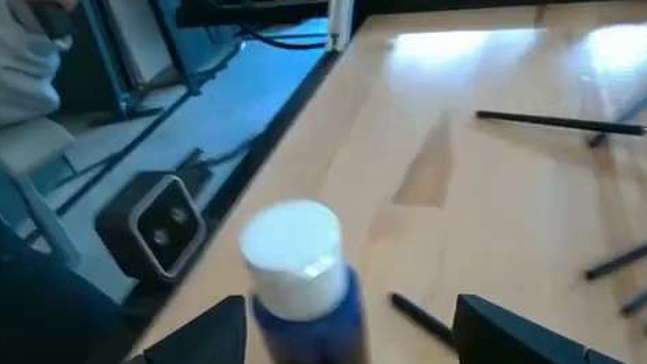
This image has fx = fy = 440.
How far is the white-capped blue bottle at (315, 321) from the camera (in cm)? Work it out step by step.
Actual size ≈ 3.0 cm
Opposite edges: (263, 332), (362, 312)
Size in the image = √((362 - 263)² + (332 - 312)²) = 101 px
Distance from the camera = focal length · actual size / size in the image = 440 · 3.0 / 101 = 13.1 cm
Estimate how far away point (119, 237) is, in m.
0.217
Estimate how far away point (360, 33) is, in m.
0.500
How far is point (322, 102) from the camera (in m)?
0.389
